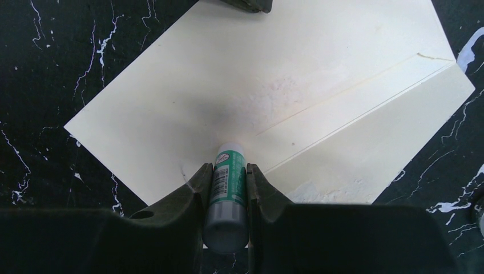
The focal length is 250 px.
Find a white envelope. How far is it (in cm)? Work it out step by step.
Location: (273, 81)
Opposite edges: (89, 103), (464, 99)
Size in the image = sqrt((464 - 89)^2 + (103 - 99)^2) = 375 px
Physical size: about 23.4 cm
Distance = focal length * physical size / size in the image = 250 * 23.4 / 375 = 15.6 cm
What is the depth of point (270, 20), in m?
0.134
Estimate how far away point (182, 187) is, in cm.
10.2
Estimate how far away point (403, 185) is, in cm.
17.3
